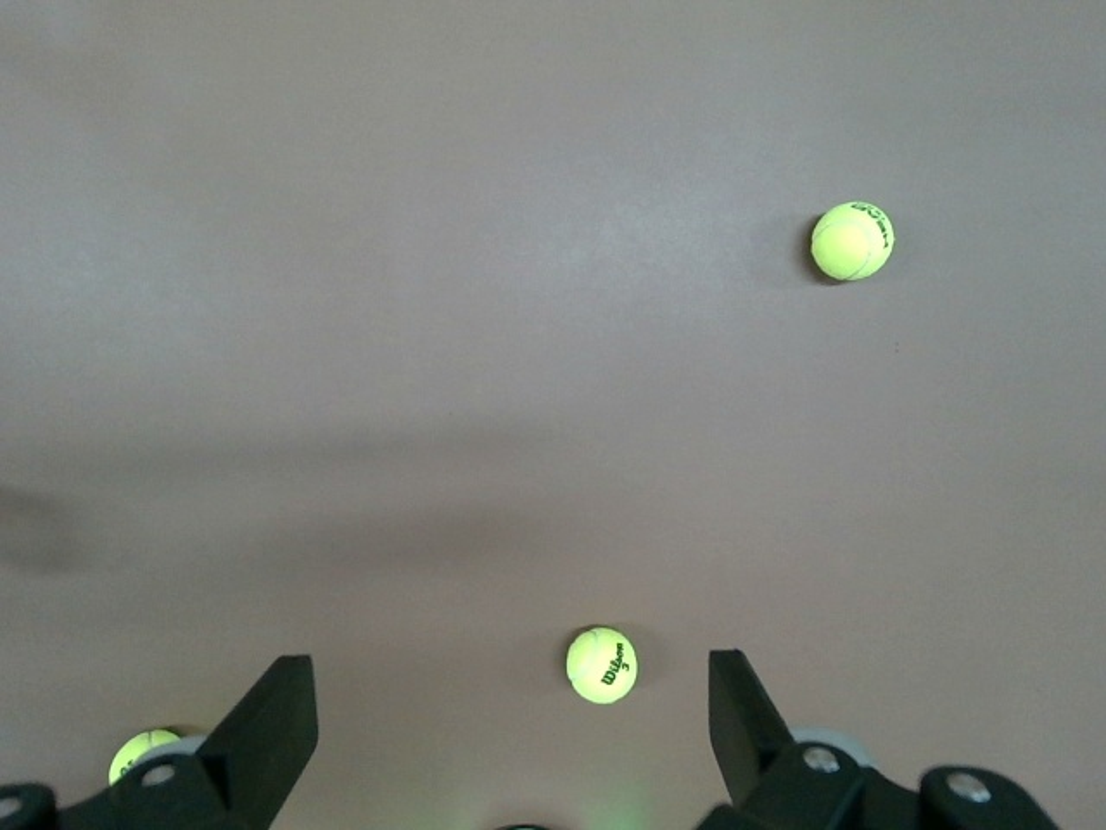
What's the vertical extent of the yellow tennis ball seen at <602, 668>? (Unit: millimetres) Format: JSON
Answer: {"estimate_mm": 64}
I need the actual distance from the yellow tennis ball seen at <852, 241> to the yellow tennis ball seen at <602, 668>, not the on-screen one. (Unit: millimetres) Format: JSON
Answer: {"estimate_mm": 438}
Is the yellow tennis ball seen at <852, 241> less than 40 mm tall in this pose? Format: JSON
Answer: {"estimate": false}
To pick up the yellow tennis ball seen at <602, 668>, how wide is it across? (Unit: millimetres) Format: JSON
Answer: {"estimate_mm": 65}
